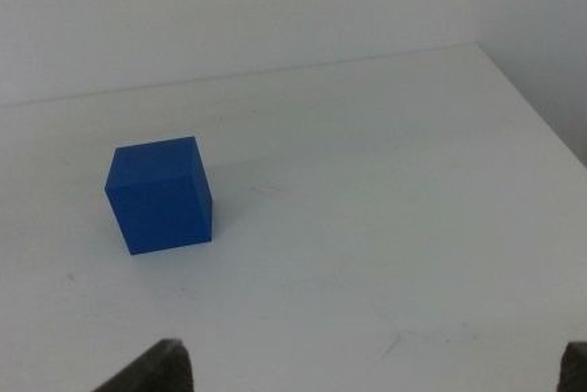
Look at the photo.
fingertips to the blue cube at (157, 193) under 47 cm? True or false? True.
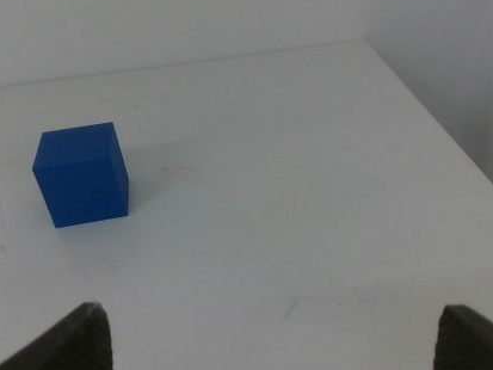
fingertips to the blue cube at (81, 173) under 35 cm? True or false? True.
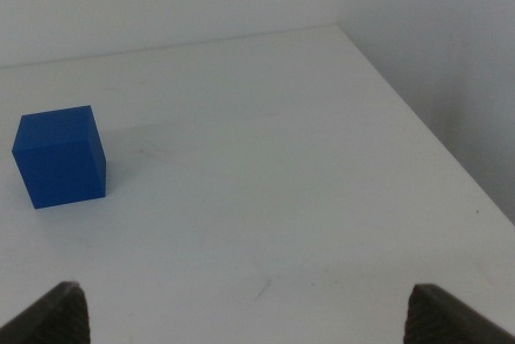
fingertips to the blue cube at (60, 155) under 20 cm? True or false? False.
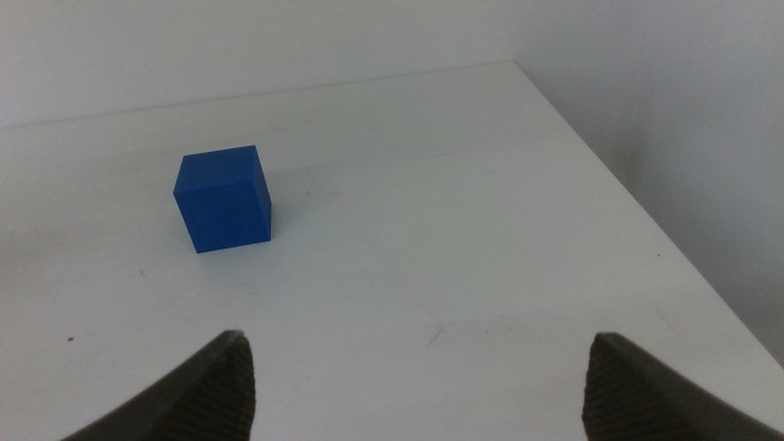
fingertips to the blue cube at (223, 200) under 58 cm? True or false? True.
